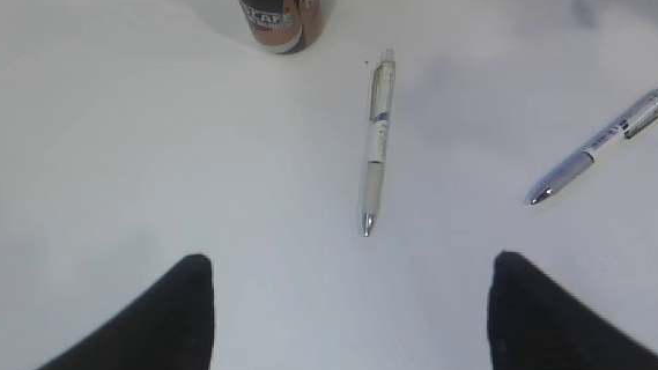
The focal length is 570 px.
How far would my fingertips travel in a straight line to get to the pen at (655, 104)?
Estimated at 38 cm.
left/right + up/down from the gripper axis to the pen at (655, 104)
The gripper should go 23 cm to the right and 5 cm down.
